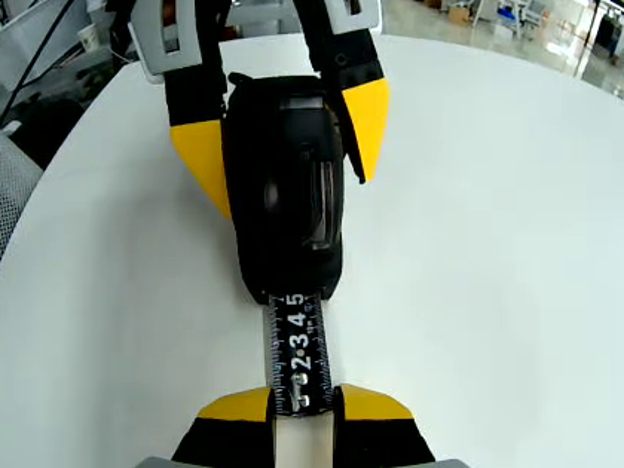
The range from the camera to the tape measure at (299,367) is 4.7 inches.
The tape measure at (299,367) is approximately 0.9 inches in width.
